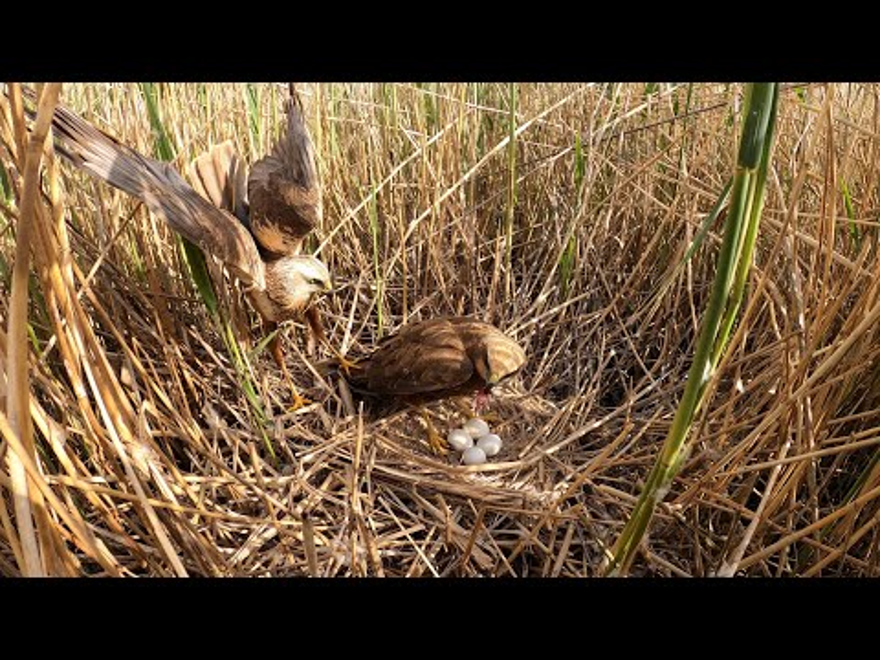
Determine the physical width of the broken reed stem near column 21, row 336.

Somewhere near 0.013 meters.

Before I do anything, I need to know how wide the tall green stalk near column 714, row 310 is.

Close to 0.023 meters.

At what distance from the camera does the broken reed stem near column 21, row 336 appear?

0.713 meters.

